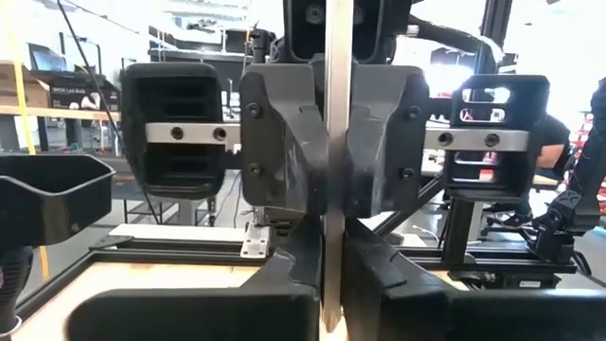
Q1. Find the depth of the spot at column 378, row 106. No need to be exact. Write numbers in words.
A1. Eleven centimetres

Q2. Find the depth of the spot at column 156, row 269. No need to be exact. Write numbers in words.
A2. Fifty-eight centimetres

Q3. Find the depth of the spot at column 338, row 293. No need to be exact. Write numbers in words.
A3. Ten centimetres

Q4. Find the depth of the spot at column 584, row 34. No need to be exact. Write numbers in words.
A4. Three hundred seventy-one centimetres

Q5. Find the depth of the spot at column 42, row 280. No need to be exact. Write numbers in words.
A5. Fifty-one centimetres

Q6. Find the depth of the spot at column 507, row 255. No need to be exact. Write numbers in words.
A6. Sixty-nine centimetres

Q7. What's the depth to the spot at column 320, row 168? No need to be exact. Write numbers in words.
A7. Eight centimetres

